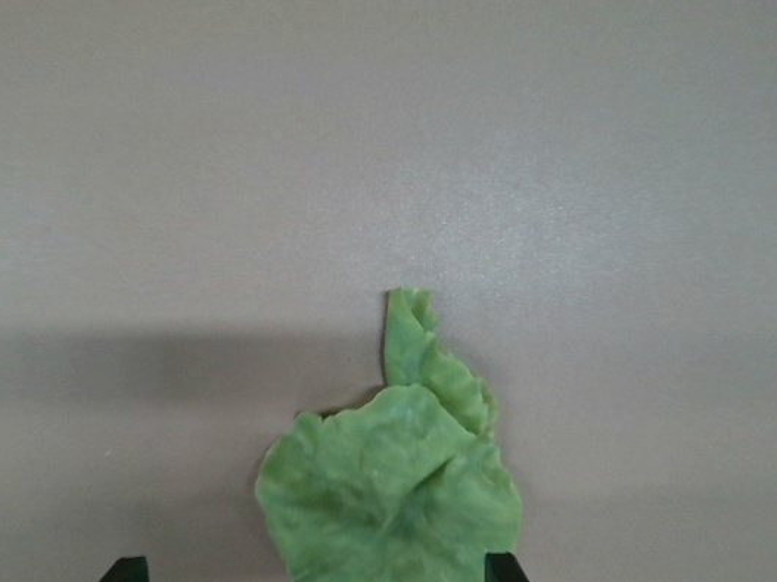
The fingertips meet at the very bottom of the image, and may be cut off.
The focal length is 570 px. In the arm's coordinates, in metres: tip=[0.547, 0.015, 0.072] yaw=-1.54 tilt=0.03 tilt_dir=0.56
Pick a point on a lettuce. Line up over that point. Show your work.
Lettuce: pixel (391, 513)
Where the gripper would land: (329, 491)
Offset right in the picture ≈ 0.025 m
Offset up in the picture ≈ -0.009 m
Picture right, in the arm's axes = (cos(yaw), sin(yaw)) = (cos(-1.54), sin(-1.54)) = (0.031, -1.000)
Picture up, in the arm's axes = (-sin(yaw), cos(yaw)) = (1.000, 0.031)
Move = offset right * picture right + offset up * picture up = 0.025 * (0.031, -1.000) + (-0.009) * (1.000, 0.031) = (-0.008, -0.025) m
New position = tip + move = (0.547, 0.015) + (-0.008, -0.025) = (0.539, -0.010) m
Distance to move = sqrt((-0.008)^2 + (-0.025)^2) = 0.026 m
Lined up before the move (within 0.02 m)? 0.026 >= 0.02, so no
